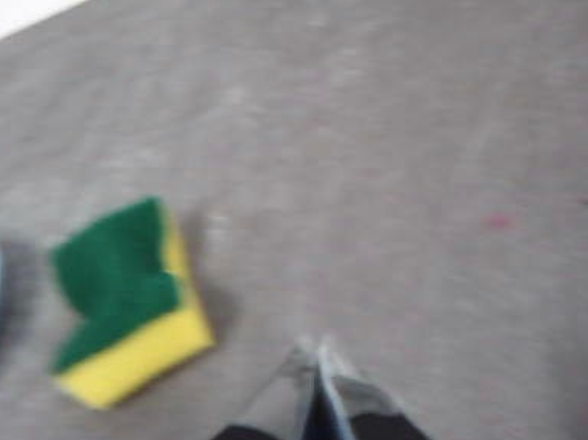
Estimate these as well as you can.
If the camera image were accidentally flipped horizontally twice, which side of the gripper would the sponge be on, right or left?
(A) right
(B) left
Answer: B
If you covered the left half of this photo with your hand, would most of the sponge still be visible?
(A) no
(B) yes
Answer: A
